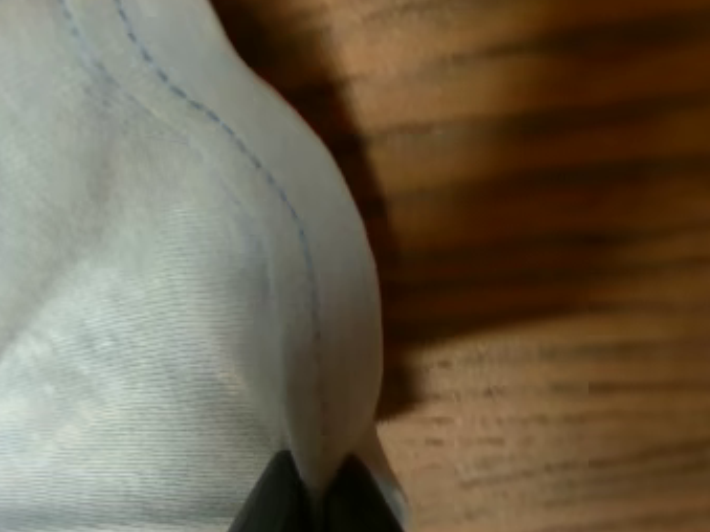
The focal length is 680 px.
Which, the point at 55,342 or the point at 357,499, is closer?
the point at 357,499

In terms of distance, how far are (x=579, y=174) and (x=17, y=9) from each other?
8.2 centimetres

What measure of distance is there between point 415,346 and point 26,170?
0.216 feet

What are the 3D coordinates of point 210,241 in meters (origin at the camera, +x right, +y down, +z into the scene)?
(-0.022, -0.004, 0.100)

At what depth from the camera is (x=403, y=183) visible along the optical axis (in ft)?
0.324

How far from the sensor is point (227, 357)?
0.108 metres

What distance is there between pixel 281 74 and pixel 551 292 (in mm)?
50

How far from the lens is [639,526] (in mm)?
115

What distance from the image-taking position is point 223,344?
10.7 centimetres

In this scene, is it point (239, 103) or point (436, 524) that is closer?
point (239, 103)

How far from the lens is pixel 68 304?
0.109 m

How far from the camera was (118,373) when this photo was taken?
0.113 meters

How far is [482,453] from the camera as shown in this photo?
115mm

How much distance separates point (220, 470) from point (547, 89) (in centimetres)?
8.2

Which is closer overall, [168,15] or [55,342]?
[168,15]

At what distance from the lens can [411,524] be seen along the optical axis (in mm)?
124

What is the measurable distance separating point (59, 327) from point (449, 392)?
65mm

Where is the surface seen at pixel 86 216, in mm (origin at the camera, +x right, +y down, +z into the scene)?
(-41, -8, 102)

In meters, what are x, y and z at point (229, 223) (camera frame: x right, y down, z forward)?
(-0.019, -0.006, 0.099)

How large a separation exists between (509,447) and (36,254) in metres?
0.082

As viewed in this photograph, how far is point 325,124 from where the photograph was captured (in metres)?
0.097
